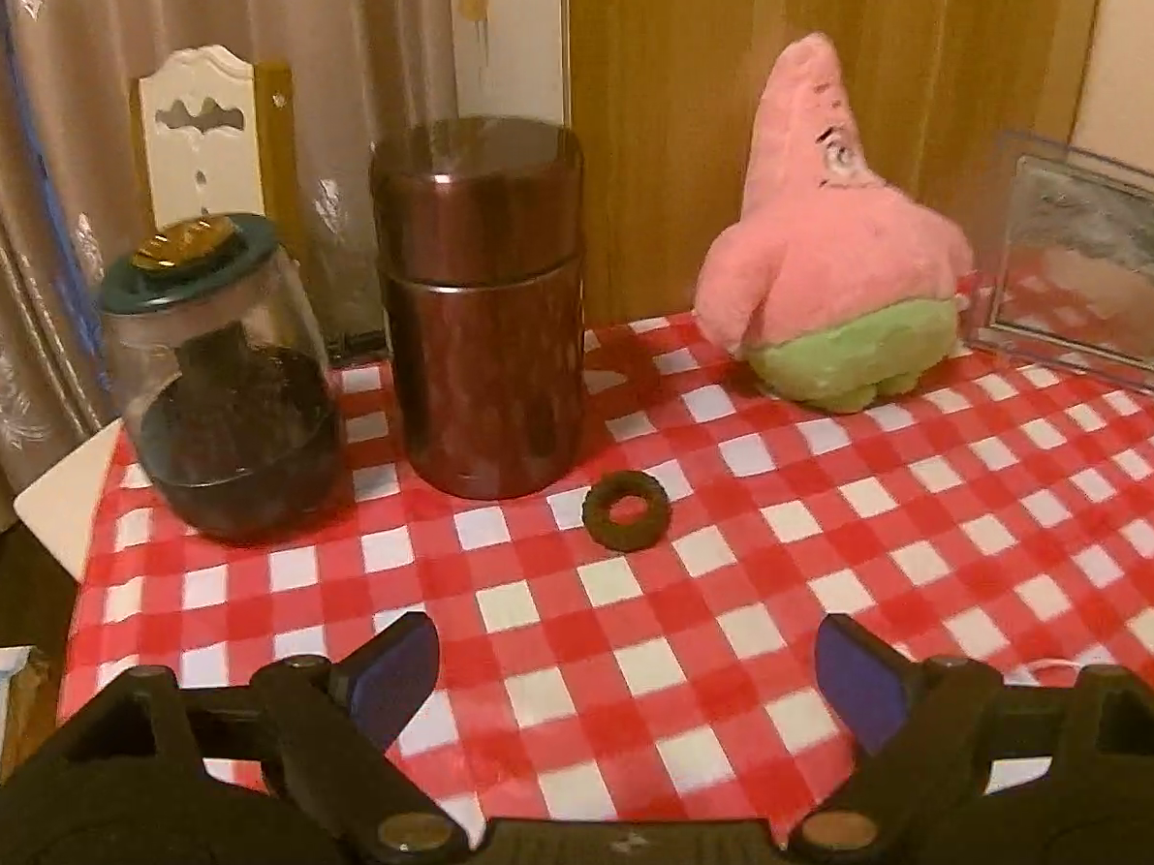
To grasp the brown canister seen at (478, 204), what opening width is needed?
~9.9 centimeters
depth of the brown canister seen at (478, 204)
~30.4 centimeters
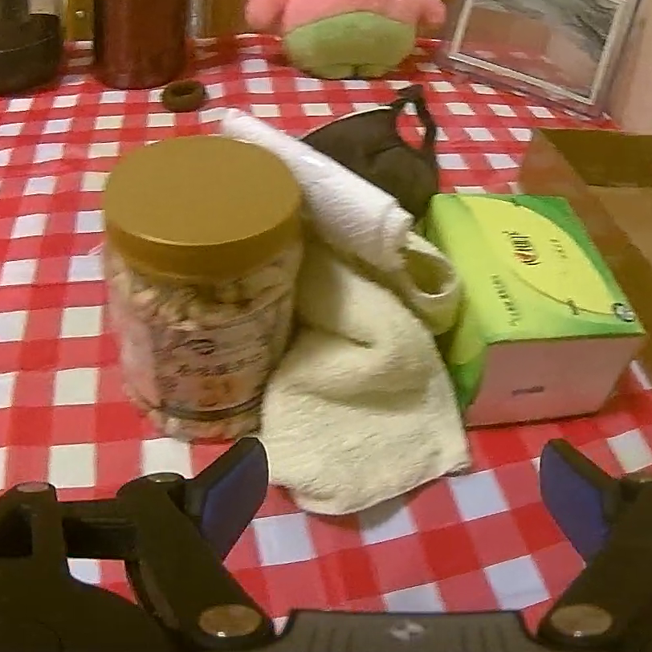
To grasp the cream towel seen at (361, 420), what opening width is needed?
~9.2 centimeters
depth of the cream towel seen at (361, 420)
~30.1 centimeters
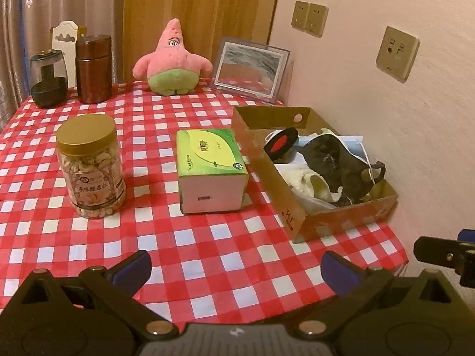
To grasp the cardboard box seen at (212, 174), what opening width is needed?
~9.5 centimeters
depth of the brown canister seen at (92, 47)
~54.4 centimeters
